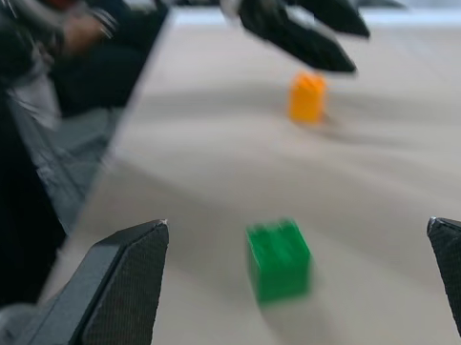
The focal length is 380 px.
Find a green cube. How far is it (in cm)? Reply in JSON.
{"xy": [278, 260], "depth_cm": 20.8}
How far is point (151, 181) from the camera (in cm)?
31.6
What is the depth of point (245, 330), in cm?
20.7
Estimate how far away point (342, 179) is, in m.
0.316
